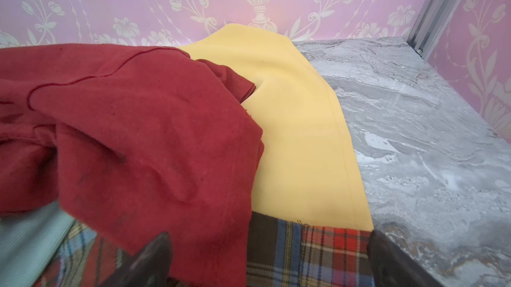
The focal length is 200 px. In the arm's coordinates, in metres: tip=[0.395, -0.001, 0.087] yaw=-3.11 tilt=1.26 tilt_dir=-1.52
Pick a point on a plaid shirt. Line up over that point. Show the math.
Plaid shirt: at (308, 266)
Going straight down, the gripper lands at: (269, 276)
Offset right in the image ≈ 0.028 m
Offset up in the image ≈ 0.004 m
Image right, in the arm's axes = (cos(yaw), sin(yaw)) = (cos(-3.11), sin(-3.11)) = (-1.000, -0.032)
Image up, in the arm's axes = (-sin(yaw), cos(yaw)) = (0.032, -1.000)
Move = offset right × image right + offset up × image up = 0.028 × (-1.000, -0.032) + 0.004 × (0.032, -1.000) = (-0.028, -0.005) m
New position = tip + move = (0.395, -0.001) + (-0.028, -0.005) = (0.367, -0.006) m
Length of the move = √((-0.028)² + (-0.005)²) = 0.028 m
Lined up before moving (within 0.02 m)? 0.028 ≥ 0.02, so no
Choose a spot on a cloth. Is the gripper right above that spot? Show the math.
Cloth: at (121, 129)
Going straight down, the gripper lands at: (269, 276)
Offset right in the image ≈ -0.091 m
Offset up in the image ≈ 0.059 m
Image right, in the arm's axes = (cos(yaw), sin(yaw)) = (cos(-3.11), sin(-3.11)) = (-1.000, -0.032)
Image up, in the arm's axes = (-sin(yaw), cos(yaw)) = (0.032, -1.000)
Move = offset right × image right + offset up × image up = -0.091 × (-1.000, -0.032) + 0.059 × (0.032, -1.000) = (0.093, -0.056) m
New position = tip + move = (0.395, -0.001) + (0.093, -0.056) = (0.488, -0.057) m
Length of the move = √(0.093² + (-0.056)²) = 0.109 m
Lined up (within 0.02 m)? 0.109 ≥ 0.02, so no
